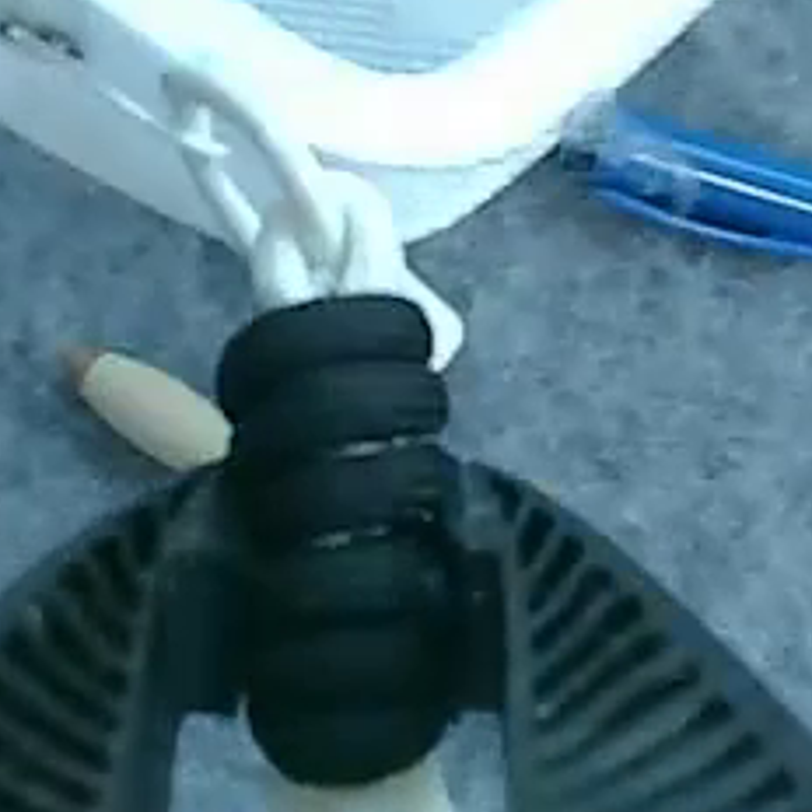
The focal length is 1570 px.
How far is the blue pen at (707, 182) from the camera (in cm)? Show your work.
Real size ≈ 1.5 cm
Opposite edges: (692, 232), (722, 139)
Size in the image = √((722 - 692)² + (232 - 139)²) = 98 px
Distance = focal length · real size / size in the image = 1570 · 1.5 / 98 = 24.0 cm
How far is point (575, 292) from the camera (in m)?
0.240
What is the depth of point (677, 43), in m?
0.254
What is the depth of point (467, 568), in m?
0.115
